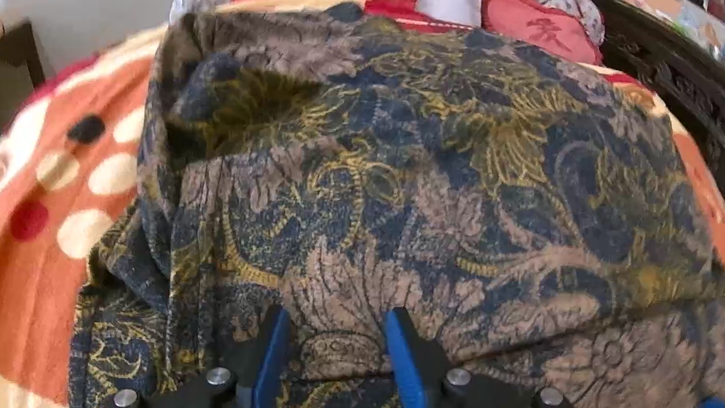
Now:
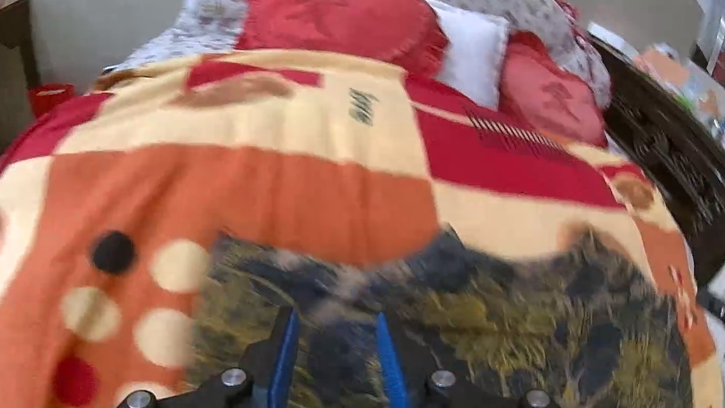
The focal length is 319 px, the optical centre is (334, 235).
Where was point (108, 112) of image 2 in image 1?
[100, 62]
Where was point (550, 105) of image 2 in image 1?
[537, 37]
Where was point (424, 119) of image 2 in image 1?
hidden
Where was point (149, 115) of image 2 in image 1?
[131, 52]
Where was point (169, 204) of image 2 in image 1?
[135, 91]
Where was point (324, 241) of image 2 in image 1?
hidden
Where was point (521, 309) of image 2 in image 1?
[476, 127]
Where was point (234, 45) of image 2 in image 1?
hidden
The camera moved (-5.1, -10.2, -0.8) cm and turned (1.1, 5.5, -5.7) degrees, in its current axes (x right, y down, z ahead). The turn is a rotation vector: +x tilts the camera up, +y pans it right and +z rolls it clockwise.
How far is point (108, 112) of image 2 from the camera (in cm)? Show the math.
In image 1: (100, 62)
Lens distortion: too large to triangulate
Depth by eye ≈ 24.0 cm
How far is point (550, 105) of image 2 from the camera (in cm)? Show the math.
In image 1: (537, 37)
Lens distortion: too large to triangulate
Depth by eye ≈ 62.5 cm
